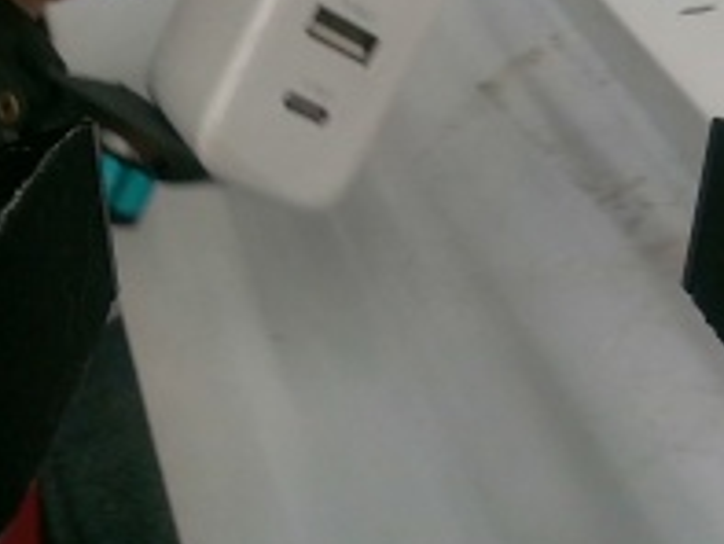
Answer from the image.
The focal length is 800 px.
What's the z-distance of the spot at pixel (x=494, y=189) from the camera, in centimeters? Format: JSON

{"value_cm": 23.3}

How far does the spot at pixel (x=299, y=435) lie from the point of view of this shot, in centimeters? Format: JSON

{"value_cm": 21.6}

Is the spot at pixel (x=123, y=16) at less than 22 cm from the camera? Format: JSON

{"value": false}

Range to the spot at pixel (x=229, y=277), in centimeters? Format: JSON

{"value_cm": 25.7}

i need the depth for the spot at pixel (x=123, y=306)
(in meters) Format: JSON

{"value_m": 0.271}

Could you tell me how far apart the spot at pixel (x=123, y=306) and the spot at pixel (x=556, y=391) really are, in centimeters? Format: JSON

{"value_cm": 15.0}

